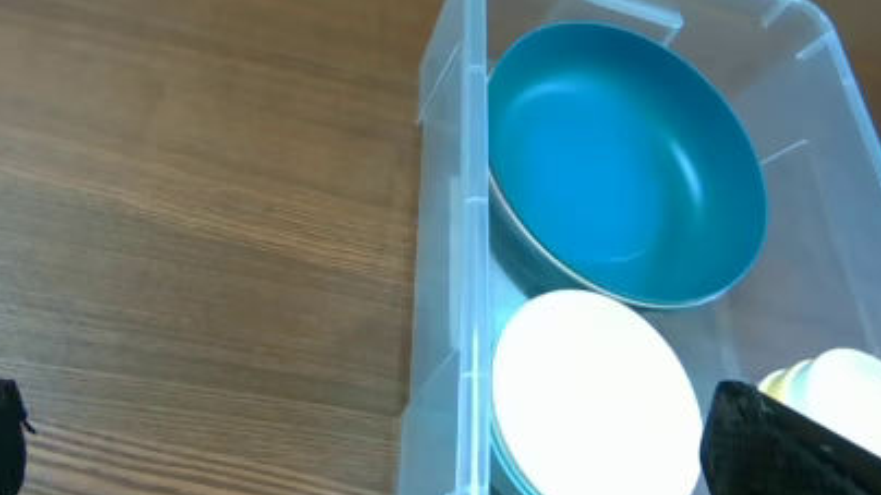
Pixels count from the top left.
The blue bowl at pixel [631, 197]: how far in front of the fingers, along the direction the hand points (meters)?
0.367 m
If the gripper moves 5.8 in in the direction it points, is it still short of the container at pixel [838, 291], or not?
yes
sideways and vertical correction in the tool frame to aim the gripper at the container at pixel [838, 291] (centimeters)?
28.5 cm right, then 18.3 cm down
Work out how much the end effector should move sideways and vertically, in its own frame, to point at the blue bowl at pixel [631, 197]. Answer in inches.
7.3 in right, then 6.6 in down
